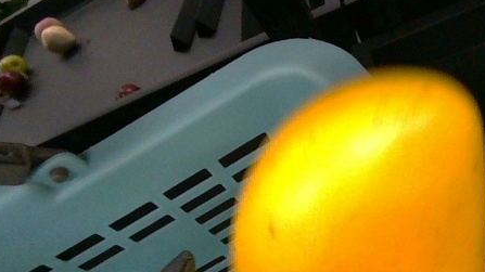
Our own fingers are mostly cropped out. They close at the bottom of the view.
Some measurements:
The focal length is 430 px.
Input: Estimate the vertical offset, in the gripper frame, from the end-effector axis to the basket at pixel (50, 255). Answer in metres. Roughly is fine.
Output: 0.06 down
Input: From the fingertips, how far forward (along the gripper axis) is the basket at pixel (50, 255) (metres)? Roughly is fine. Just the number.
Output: 0.07
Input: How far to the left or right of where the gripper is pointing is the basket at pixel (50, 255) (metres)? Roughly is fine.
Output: 0.12 left
